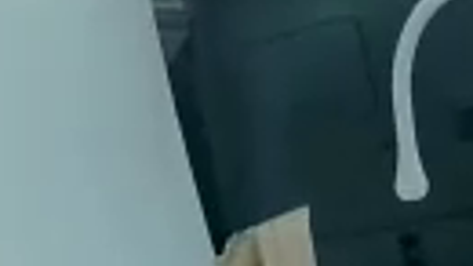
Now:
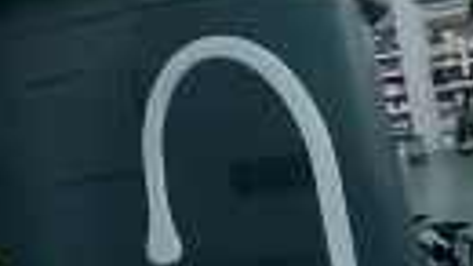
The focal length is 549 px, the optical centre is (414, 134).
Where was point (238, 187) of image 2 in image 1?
[465, 131]
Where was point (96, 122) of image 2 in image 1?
[322, 74]
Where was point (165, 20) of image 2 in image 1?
out of view
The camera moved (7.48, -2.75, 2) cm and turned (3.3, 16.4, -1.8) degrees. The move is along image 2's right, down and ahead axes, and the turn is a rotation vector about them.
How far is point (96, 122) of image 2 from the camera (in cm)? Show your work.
In image 1: (322, 74)
Lens distortion: too large to triangulate
Estimated depth ≈ 57.8 cm
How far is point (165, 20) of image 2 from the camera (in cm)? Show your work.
In image 1: out of view, so can't triangulate
Estimated depth ≈ 58.4 cm
